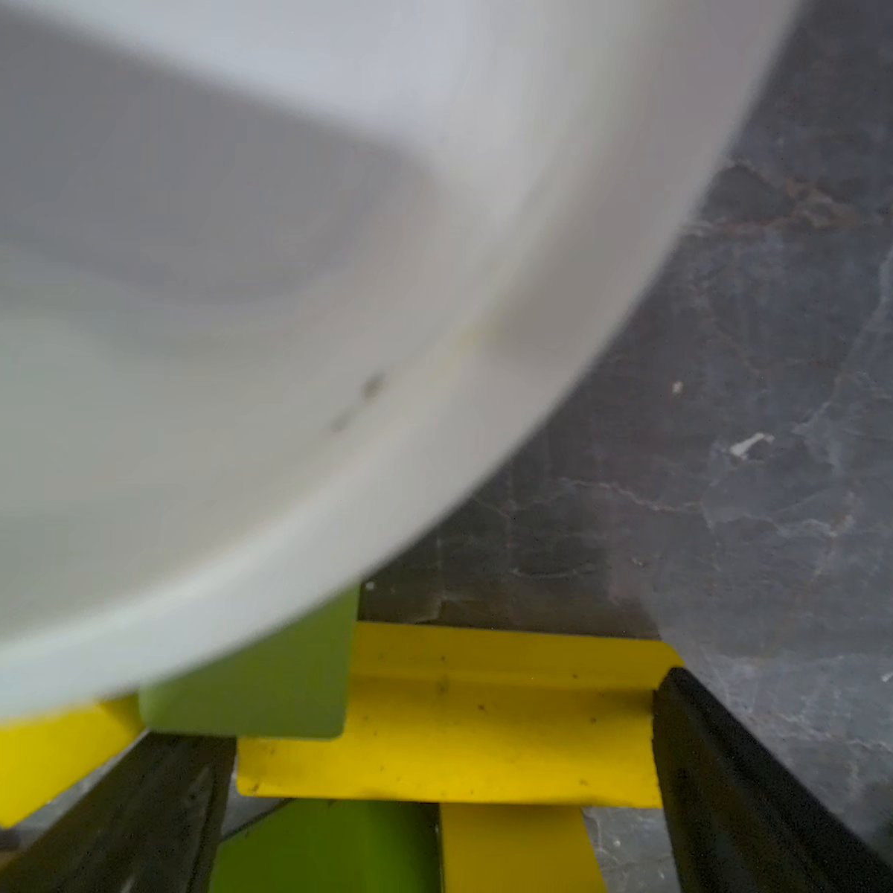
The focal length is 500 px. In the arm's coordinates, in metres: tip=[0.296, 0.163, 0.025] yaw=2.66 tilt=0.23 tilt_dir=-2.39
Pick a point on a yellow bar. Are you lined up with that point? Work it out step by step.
Yellow bar: at (481, 717)
Where the gripper would land: (440, 717)
Error right in the picture: about 0.008 m
Error up in the picture: about 0.000 m
Picture right, in the arm's axes = (cos(yaw), sin(yaw)) = (cos(2.66), sin(2.66)) = (-0.886, 0.463)
Picture up, in the arm's axes = (-sin(yaw), cos(yaw)) = (-0.463, -0.886)
Move = error right * picture right + error up * picture up = 0.008 * (-0.886, 0.463) + 0.000 * (-0.463, -0.886) = (-0.007, 0.004) m
Goal = tip + move = (0.296, 0.163) + (-0.007, 0.004) = (0.289, 0.167) m
Distance to move = sqrt((-0.007)^2 + 0.004^2) = 0.008 m
Lined up (within 0.02 m)? 0.008 < 0.02, so yes
